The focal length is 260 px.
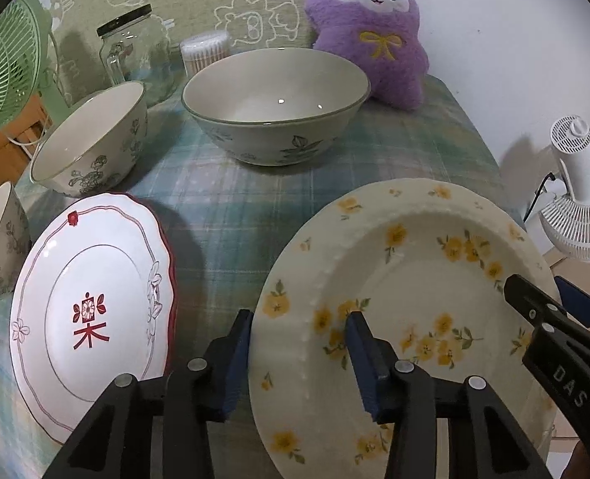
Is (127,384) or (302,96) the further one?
(302,96)

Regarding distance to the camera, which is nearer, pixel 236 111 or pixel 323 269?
pixel 323 269

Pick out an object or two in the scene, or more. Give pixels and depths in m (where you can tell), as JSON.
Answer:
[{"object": "cotton-swab tub", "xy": [204, 50], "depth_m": 0.201}, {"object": "smaller flowered bowl", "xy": [88, 139]}, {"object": "green fan", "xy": [1, 64]}, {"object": "purple plush toy", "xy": [374, 31]}, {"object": "glass jar", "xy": [129, 52]}, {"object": "wide bowl", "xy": [275, 101], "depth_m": 0.186}]

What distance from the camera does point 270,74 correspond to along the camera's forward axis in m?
0.18

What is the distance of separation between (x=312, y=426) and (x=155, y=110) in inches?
13.52

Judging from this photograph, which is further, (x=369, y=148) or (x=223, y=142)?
(x=369, y=148)

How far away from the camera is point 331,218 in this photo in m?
0.13

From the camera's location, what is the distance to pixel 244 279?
148mm

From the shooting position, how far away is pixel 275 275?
0.12 m

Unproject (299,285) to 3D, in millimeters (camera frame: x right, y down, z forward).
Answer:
(2, 21, 113)

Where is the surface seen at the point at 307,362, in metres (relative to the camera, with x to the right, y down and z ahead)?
(0.005, 0.051, 0.098)

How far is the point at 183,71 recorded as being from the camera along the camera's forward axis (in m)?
0.30

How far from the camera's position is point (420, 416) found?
0.05 meters

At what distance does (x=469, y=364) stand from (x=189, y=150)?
27.1 centimetres

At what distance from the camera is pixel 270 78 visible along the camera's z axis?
0.18 meters

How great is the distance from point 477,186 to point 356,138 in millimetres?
121

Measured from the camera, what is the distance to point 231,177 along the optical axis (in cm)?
18.8

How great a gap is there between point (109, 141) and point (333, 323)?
0.593 feet
